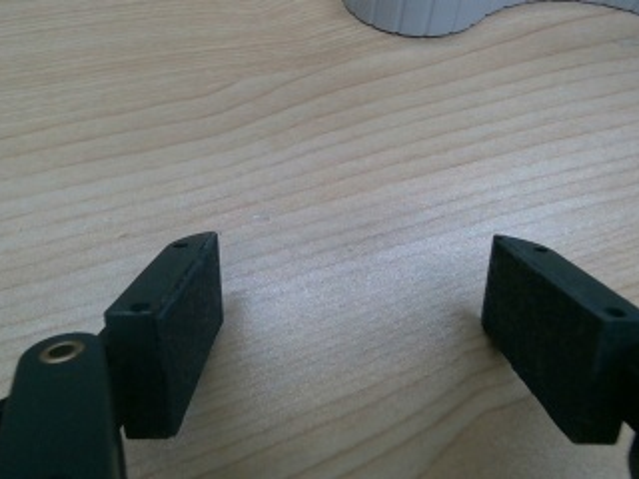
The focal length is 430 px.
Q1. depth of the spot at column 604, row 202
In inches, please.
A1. 5 in

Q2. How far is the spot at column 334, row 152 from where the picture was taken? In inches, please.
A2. 5 in

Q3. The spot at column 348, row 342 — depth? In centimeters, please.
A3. 10 cm

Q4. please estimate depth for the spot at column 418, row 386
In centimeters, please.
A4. 10 cm

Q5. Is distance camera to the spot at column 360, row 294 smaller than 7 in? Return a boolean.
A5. true

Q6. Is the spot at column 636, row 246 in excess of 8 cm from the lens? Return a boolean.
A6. true

